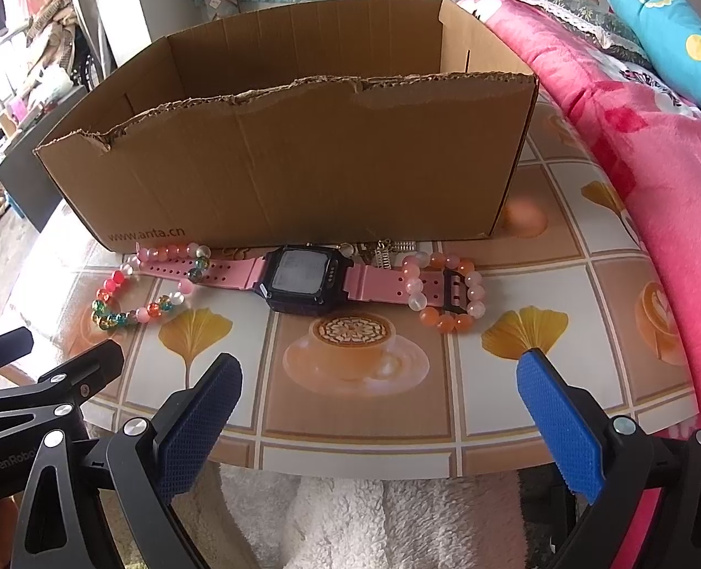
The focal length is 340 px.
Give the pixel coordinates of a cardboard box. Return JSON.

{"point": [292, 162]}

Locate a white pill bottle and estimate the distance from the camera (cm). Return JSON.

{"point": null, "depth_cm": null}

Say the depth of the spot at pixel (467, 327). Give it in cm. Return JSON.

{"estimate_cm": 17.4}

